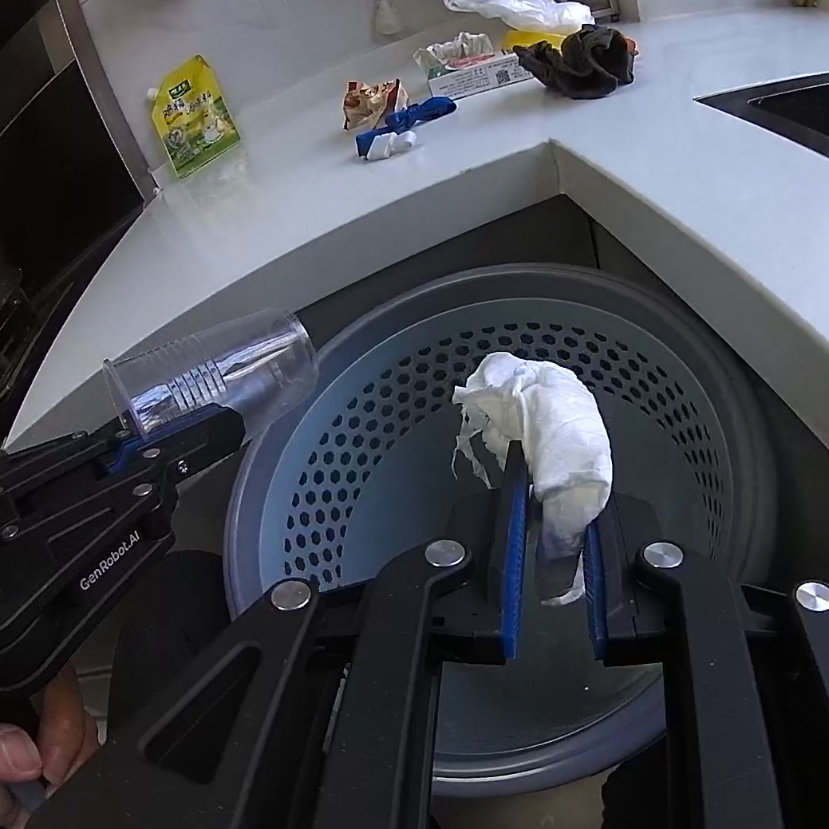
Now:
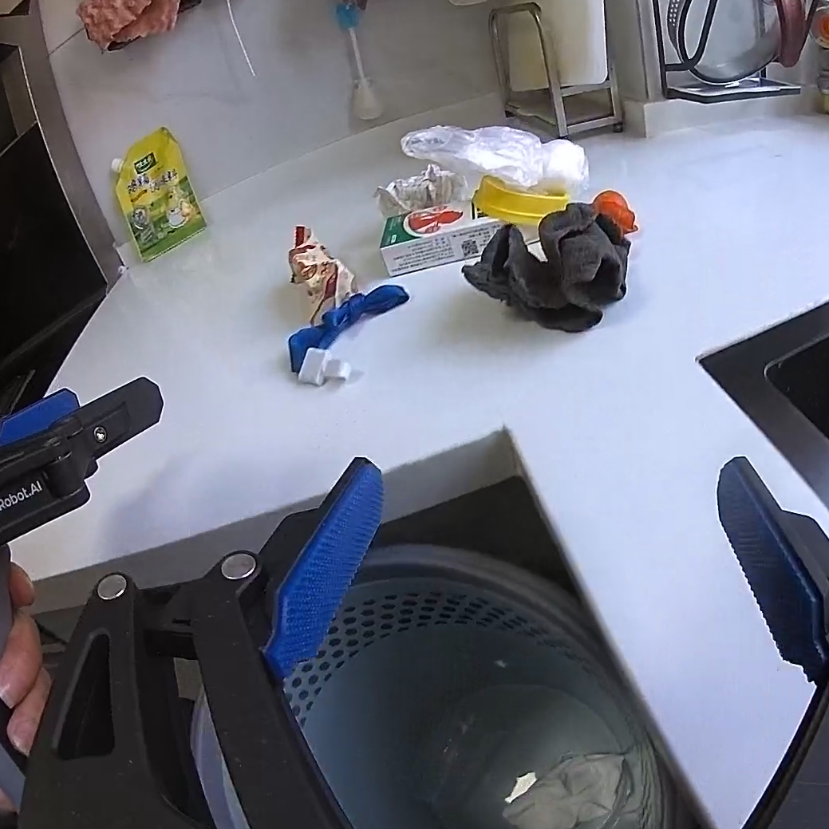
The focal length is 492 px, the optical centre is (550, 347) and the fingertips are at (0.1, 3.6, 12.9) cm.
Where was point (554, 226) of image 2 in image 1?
[574, 35]
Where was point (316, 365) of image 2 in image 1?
[383, 143]
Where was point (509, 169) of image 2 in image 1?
[533, 12]
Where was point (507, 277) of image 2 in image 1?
[545, 57]
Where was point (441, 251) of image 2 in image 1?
[479, 80]
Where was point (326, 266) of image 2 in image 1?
[387, 85]
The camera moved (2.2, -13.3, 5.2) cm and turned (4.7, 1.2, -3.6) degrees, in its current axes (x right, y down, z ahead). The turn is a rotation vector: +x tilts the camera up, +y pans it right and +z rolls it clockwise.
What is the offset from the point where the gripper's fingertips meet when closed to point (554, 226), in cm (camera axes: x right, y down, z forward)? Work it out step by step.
Match in image 1: (574, 35)
Lens distortion: too large to triangulate
Depth ≈ 26.7 cm
Right of the camera = (x - centre x) · depth / focal length = (554 - 550) · 26.7 / 492 = 0.2 cm
Down from the camera = (y - centre y) · depth / focal length = (226 - 347) · 26.7 / 492 = -6.6 cm
From the fingertips = (right, down, depth) - fingertips = (0.2, -6.6, 26.7) - (0.1, 3.6, 12.9) = (0.1, -10.2, 13.8) cm
Between the fingers? no
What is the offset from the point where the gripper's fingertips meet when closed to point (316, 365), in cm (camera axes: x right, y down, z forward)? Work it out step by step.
Match in image 1: (383, 143)
Lens distortion: too large to triangulate
Depth ≈ 26.1 cm
Right of the camera ≈ -13.5 cm
Down from the camera ≈ 1.1 cm
From the fingertips = (right, down, depth) - fingertips = (-13.5, 1.1, 26.1) - (0.1, 3.6, 12.9) = (-13.6, -2.5, 13.2) cm
Between the fingers? no
